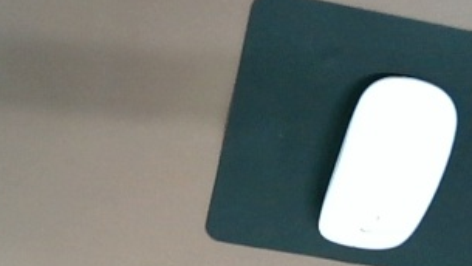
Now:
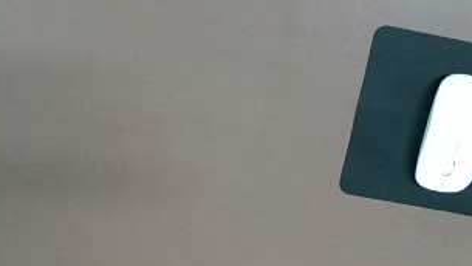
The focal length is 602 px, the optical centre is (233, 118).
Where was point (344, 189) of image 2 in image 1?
[212, 234]
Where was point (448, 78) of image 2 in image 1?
[379, 82]
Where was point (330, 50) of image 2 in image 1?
[177, 30]
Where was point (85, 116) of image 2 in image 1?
out of view
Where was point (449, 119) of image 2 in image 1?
[374, 151]
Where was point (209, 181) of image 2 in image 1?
[7, 220]
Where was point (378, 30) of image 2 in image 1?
out of view
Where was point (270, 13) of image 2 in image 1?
out of view
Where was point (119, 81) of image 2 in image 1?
out of view
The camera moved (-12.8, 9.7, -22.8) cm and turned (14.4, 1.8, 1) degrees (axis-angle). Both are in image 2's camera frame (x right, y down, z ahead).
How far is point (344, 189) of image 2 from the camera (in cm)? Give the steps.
Match in image 1: (212, 234)
Lens distortion: small
Without the rotation = (212, 234) rotated by (-14.4, -1.8, -1) degrees = (194, 404)
Shift in y = 404 - 189 = 215 px
Pixels from centre = 404 - 118 = 286 px
Depth = (focal length · move down - pixels from centre · move ahead) / shift = (602 · 9.7 - 286 · (-22.8)) / 215 = (5839.4 - (-6520.8)) / 215 = 12360.2 / 215 = 57.5 cm
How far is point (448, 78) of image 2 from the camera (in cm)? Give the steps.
Match in image 1: (379, 82)
Lens distortion: small
Without the rotation = (379, 82) rotated by (-14.4, -1.8, -1) degrees = (362, 232)
Shift in y = 232 - 78 = 154 px
Pixels from centre = 232 - 118 = 114 px
Depth = (focal length · move down - pixels from centre · move ahead) / shift = (602 · 9.7 - 114 · (-22.8)) / 154 = (5839.4 - (-2599.2)) / 154 = 8438.6 / 154 = 54.8 cm
